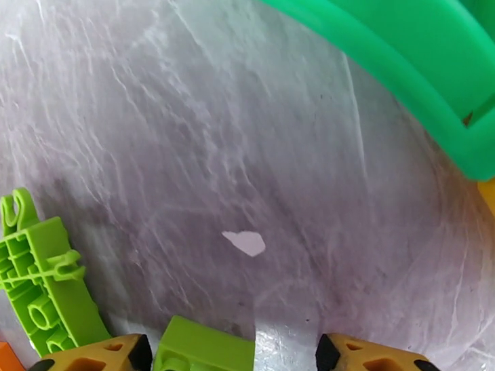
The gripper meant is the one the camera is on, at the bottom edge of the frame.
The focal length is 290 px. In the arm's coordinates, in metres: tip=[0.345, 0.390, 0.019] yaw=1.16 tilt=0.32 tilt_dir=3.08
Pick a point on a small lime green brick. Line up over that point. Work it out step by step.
Small lime green brick: at (204, 366)
Going straight down, the gripper lands at: (237, 349)
Offset right in the picture ≈ -0.009 m
Offset up in the picture ≈ 0.003 m
Picture right, in the arm's axes = (cos(yaw), sin(yaw)) = (cos(1.16), sin(1.16)) = (0.399, 0.917)
Picture up, in the arm's axes = (-sin(yaw), cos(yaw)) = (-0.917, 0.399)
Move = offset right * picture right + offset up * picture up = -0.009 * (0.399, 0.917) + 0.003 * (-0.917, 0.399) = (-0.006, -0.007) m
New position = tip + move = (0.345, 0.390) + (-0.006, -0.007) = (0.339, 0.383) m
Length of the move = sqrt((-0.006)^2 + (-0.007)^2) = 0.009 m
Already lined up (within 0.02 m)? 0.009 < 0.02, so yes
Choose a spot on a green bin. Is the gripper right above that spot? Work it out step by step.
Green bin: at (413, 74)
Going straight down, the gripper lands at: (237, 349)
Offset right in the picture ≈ 0.039 m
Offset up in the picture ≈ 0.083 m
Picture right, in the arm's axes = (cos(yaw), sin(yaw)) = (cos(1.16), sin(1.16)) = (0.399, 0.917)
Picture up, in the arm's axes = (-sin(yaw), cos(yaw)) = (-0.917, 0.399)
Move = offset right * picture right + offset up * picture up = 0.039 * (0.399, 0.917) + 0.083 * (-0.917, 0.399) = (-0.061, 0.069) m
New position = tip + move = (0.345, 0.390) + (-0.061, 0.069) = (0.284, 0.459) m
Length of the move = sqrt((-0.061)^2 + 0.069^2) = 0.092 m
Lined up (within 0.02 m)? 0.092 >= 0.02, so no
